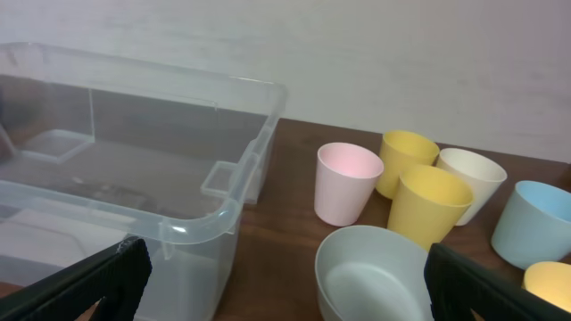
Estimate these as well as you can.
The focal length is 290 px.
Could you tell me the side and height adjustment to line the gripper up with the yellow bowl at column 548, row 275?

25.2 cm right / 14.3 cm down

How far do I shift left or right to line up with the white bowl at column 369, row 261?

9.0 cm right

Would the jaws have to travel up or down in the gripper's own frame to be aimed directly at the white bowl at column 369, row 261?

down

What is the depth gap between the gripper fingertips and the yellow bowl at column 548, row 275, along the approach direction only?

13.4 cm

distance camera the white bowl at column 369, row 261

30.4 cm

